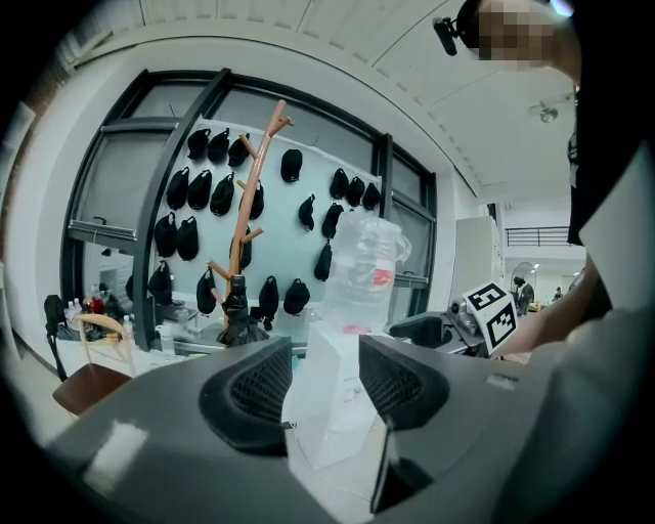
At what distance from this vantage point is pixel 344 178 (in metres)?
1.150

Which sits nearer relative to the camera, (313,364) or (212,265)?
(212,265)

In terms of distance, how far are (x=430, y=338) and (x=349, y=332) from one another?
0.345 meters

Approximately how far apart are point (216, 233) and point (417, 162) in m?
2.296

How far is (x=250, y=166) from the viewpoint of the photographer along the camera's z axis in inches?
35.22

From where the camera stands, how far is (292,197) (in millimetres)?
1037

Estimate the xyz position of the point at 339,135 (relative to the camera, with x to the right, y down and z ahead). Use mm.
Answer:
(112, -1211, 1236)

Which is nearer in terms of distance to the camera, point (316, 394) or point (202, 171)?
point (316, 394)

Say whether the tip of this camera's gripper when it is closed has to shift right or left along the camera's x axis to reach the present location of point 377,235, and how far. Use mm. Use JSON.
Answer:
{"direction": "right", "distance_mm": 167}

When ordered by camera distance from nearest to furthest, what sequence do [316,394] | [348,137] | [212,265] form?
[212,265]
[316,394]
[348,137]

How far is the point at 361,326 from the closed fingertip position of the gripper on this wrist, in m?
0.495

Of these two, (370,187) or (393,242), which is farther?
(370,187)

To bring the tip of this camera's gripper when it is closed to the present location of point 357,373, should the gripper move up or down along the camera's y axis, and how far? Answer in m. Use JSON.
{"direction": "down", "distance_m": 0.335}

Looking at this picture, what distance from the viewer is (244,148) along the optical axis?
805 millimetres

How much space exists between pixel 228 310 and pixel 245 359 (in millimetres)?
381

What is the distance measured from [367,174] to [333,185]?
426 mm

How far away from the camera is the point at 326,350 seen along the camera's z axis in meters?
0.515

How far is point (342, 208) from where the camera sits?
1111mm

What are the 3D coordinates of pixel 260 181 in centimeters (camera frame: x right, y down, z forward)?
(-45.6, -54.7, 93.5)

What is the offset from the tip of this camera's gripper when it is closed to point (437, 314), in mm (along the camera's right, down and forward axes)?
(201, 47, 139)

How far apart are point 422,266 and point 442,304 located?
0.504m

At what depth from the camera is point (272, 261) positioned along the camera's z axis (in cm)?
100.5

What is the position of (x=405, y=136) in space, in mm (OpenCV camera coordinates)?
(854, -1371, 1308)

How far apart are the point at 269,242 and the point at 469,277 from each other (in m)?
1.955

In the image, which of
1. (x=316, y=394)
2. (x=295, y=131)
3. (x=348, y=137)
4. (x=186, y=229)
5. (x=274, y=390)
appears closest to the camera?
(x=274, y=390)

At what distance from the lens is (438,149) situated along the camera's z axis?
54.48 inches

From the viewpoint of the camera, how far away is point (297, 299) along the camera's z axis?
40.07 inches
